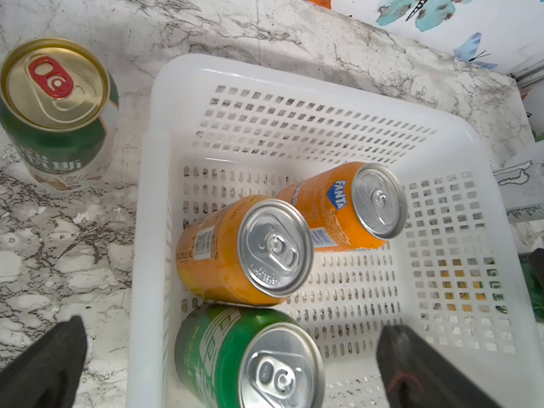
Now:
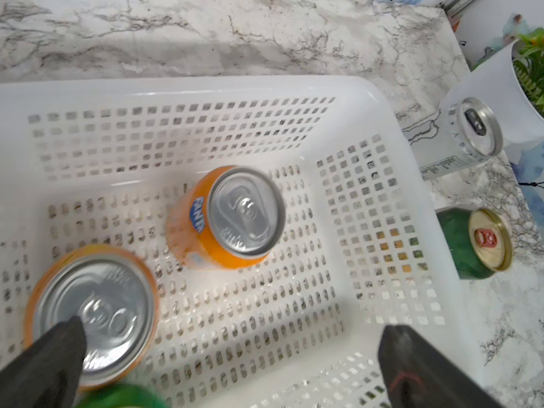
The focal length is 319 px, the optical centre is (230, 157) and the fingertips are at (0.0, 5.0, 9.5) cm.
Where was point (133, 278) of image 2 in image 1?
[298, 227]
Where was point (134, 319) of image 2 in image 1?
[298, 259]
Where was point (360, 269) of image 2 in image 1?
[429, 291]
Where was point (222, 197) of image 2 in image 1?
[362, 184]
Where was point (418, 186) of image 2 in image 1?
[503, 223]
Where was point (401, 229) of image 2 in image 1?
[479, 259]
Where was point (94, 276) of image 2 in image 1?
[273, 217]
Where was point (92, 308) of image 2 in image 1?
[275, 240]
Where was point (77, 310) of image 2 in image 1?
[263, 237]
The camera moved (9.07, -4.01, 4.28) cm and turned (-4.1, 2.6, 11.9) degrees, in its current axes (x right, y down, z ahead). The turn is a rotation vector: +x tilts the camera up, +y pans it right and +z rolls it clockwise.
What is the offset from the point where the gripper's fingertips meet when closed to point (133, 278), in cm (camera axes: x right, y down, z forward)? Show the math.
Same point in image 1: (298, 227)
Lens distortion: small
Without the rotation = (298, 227) rotated by (4.1, -2.6, -11.9) degrees = (293, 189)
Parallax in x = 293 - 133 = 160 px
Pixels from centre = 293 - 230 = 63 px
Depth = (focal length * move right - pixels from centre * move ahead) / parallax = (319 * 9.07 - 63 * 4.28) / 160 = (2893.33 - 269.64) / 160 = 2623.69 / 160 = 16.4 cm
Right of the camera ≈ -5.0 cm
Down from the camera ≈ 5.8 cm
Offset = (right, down, depth) - fingertips = (-5.0, 5.8, 16.4) - (0.0, 5.0, 9.5) = (-5.0, 0.8, 6.9) cm
Between the fingers? no
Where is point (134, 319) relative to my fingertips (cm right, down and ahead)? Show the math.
Same point in image 1: (298, 259)
Lens distortion: small
Without the rotation = (298, 259) rotated by (4.1, -2.6, -11.9) degrees = (299, 220)
Parallax in x = 299 - 134 = 165 px
Pixels from centre = 299 - 230 = 69 px
Depth = (focal length * move right - pixels from centre * move ahead) / parallax = (319 * 9.07 - 69 * 4.28) / 165 = (2893.33 - 295.32) / 165 = 2598.01 / 165 = 15.7 cm
Right of the camera ≈ -4.8 cm
Down from the camera ≈ 7.5 cm
Offset = (right, down, depth) - fingertips = (-4.8, 7.5, 15.7) - (0.0, 5.0, 9.5) = (-4.8, 2.5, 6.2) cm
Between the fingers? no
